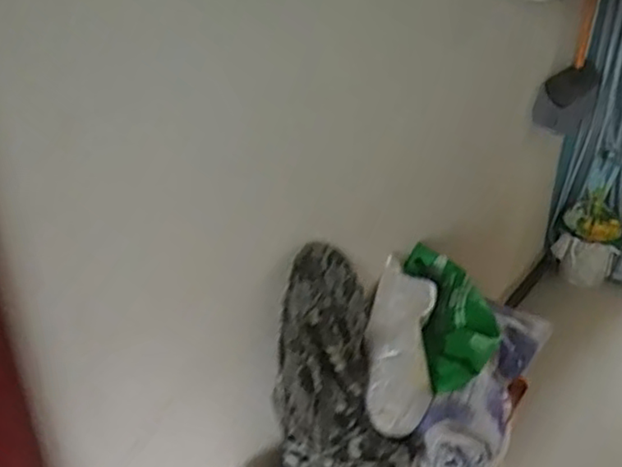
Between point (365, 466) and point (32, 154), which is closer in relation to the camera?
point (32, 154)

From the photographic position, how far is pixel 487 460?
1151 mm

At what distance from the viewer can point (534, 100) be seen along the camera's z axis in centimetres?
184.0

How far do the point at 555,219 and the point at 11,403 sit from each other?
2.021m

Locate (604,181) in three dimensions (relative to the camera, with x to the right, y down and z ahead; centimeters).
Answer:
(102.1, -18.1, 225.8)

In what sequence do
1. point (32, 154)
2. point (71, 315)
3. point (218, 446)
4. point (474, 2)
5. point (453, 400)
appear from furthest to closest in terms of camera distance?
point (474, 2)
point (453, 400)
point (218, 446)
point (71, 315)
point (32, 154)

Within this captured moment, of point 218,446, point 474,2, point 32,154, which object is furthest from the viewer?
point 474,2

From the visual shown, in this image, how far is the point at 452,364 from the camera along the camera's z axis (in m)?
1.256

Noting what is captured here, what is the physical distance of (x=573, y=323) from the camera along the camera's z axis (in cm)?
236.0

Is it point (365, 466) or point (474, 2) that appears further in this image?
point (474, 2)

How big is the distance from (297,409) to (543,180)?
140.4 cm

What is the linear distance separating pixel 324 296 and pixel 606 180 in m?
1.525

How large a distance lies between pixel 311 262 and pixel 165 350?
0.933 ft

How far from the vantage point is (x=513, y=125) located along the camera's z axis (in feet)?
5.967

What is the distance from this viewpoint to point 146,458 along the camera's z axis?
0.957 metres

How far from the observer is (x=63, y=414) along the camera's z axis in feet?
2.802

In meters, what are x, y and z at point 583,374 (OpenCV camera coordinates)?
(0.885, 0.457, 2.107)

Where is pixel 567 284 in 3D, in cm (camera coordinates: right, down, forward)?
(99.8, 20.0, 253.1)

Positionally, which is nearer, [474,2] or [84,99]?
[84,99]

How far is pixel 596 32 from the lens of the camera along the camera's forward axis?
206.9 cm

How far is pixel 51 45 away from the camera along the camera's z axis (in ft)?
2.262

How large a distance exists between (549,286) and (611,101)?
74.5cm

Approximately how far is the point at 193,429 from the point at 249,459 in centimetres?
15.9
